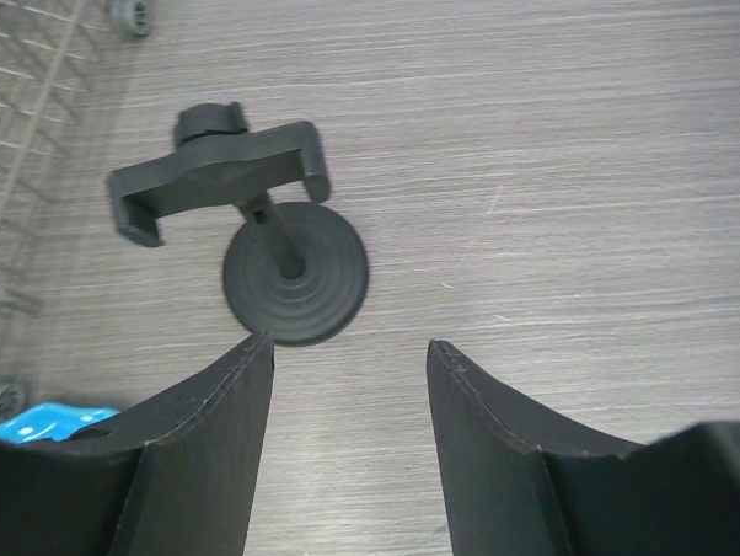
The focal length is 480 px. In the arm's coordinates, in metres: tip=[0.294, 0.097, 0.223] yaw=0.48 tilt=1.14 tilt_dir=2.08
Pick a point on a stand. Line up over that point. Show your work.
Stand: pixel (294, 273)
Spot straight below the gripper: (369, 395)
Offset right in the picture ≈ -0.053 m
Offset up in the picture ≈ 0.083 m
Picture right, in the arm's axes = (cos(yaw), sin(yaw)) = (cos(0.48), sin(0.48)) = (0.887, 0.462)
Picture up, in the arm's axes = (-sin(yaw), cos(yaw)) = (-0.462, 0.887)
Move = offset right * picture right + offset up * picture up = -0.053 * (0.887, 0.462) + 0.083 * (-0.462, 0.887) = (-0.085, 0.049) m
New position = tip + move = (0.294, 0.097) + (-0.085, 0.049) = (0.209, 0.146) m
Length of the move = sqrt((-0.085)^2 + 0.049^2) = 0.098 m
Lined up before moving (within 0.02 m)? 0.098 >= 0.02, so no
